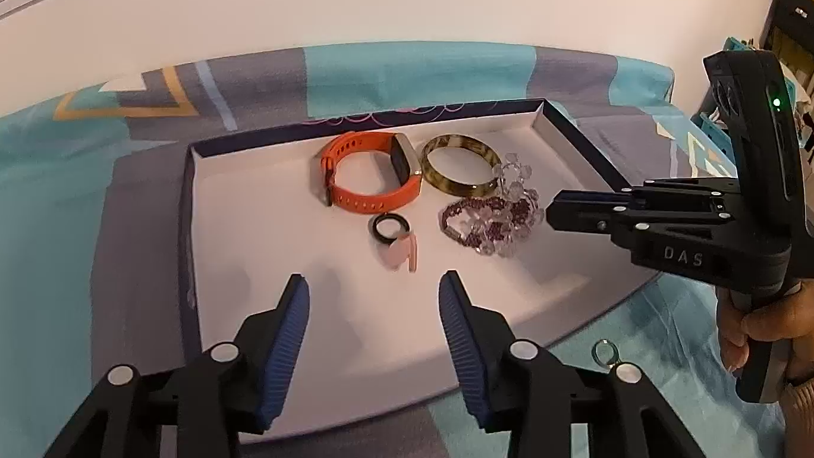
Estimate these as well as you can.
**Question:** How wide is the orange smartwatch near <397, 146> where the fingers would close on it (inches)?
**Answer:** 2.4 inches

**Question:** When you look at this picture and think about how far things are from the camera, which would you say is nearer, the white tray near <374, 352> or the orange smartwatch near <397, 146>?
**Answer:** the white tray

